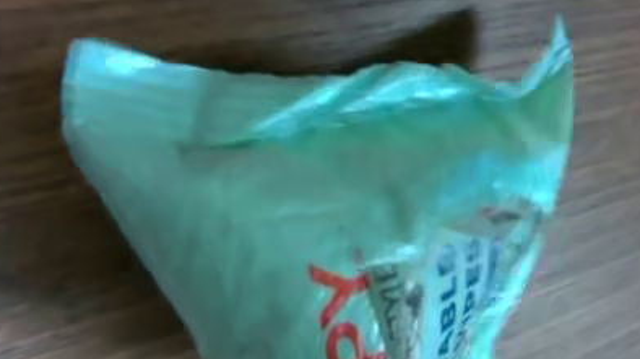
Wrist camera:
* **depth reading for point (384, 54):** 9.5 centimeters.
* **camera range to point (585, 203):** 13.3 centimeters.
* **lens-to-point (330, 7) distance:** 8.9 centimeters.
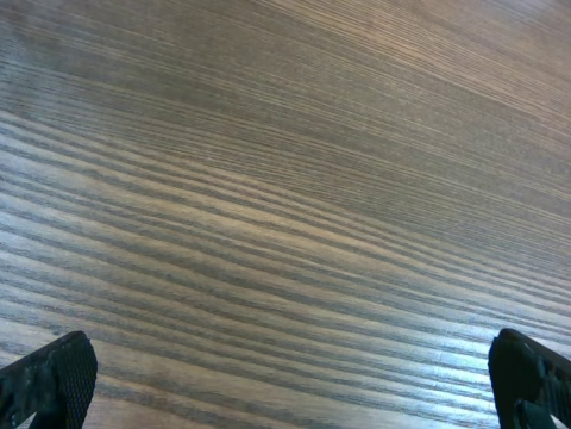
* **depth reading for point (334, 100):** 23.3 centimeters.
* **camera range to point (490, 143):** 26.5 centimeters.
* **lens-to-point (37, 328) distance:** 15.0 centimeters.
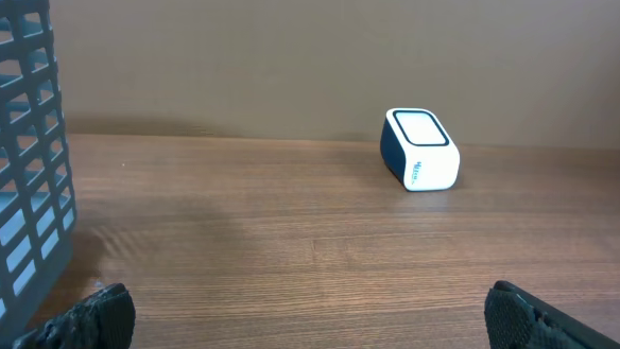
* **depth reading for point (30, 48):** 23.2 centimeters.
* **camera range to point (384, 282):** 34.2 centimeters.
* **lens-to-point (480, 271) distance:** 36.9 centimeters.
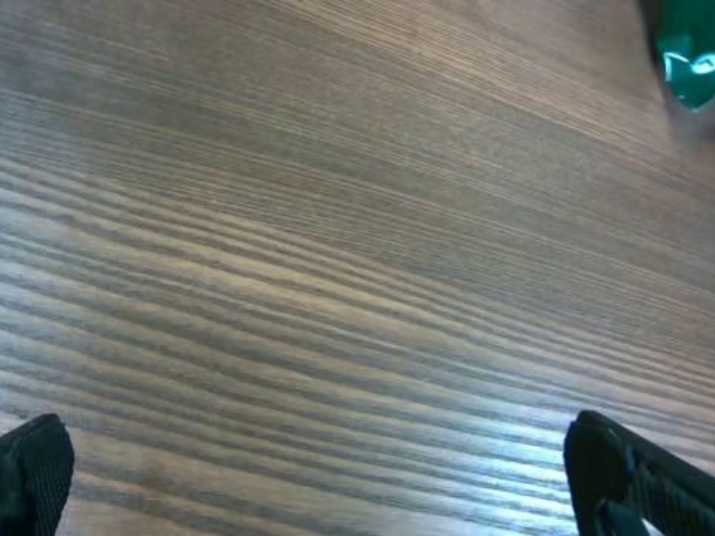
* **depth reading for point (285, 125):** 21.7 centimeters.
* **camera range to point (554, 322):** 24.2 centimeters.
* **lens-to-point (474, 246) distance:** 23.7 centimeters.
